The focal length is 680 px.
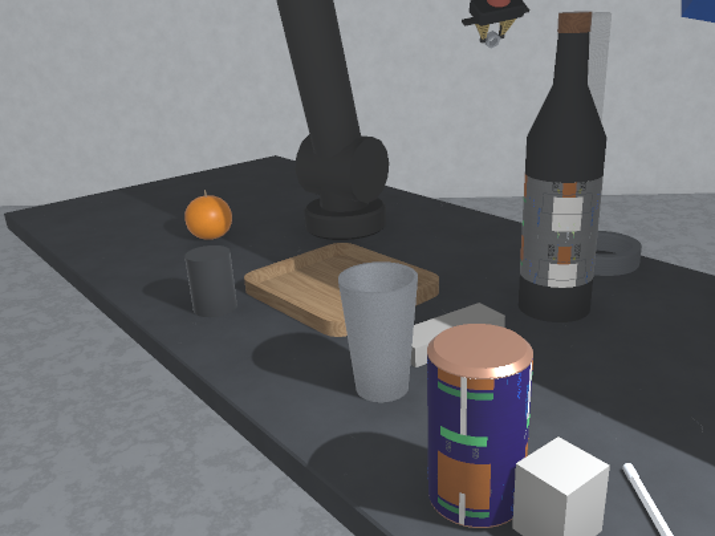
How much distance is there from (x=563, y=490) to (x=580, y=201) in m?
0.339

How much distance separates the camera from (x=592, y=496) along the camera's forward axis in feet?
1.362

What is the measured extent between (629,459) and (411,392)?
18.6cm

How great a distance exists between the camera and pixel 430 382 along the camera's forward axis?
426 millimetres

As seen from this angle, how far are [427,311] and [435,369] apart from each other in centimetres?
33.5

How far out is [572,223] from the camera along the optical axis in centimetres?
66.7

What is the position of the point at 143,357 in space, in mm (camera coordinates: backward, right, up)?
(-2032, -640, -269)

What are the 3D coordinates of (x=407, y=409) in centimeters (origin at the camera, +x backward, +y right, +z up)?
(-57.6, 4.3, -12.1)

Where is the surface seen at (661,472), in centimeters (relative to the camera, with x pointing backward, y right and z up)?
(-48.6, 21.9, -14.8)

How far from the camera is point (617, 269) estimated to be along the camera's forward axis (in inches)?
31.89

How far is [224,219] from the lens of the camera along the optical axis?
980 millimetres

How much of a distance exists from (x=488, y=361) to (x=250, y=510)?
1136 millimetres

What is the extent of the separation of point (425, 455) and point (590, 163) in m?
0.324

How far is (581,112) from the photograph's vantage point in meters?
0.638

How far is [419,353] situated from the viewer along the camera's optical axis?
2.084 ft

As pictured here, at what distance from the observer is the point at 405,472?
0.500 meters

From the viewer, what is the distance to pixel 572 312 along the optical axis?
27.75 inches

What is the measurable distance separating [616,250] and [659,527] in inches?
19.85
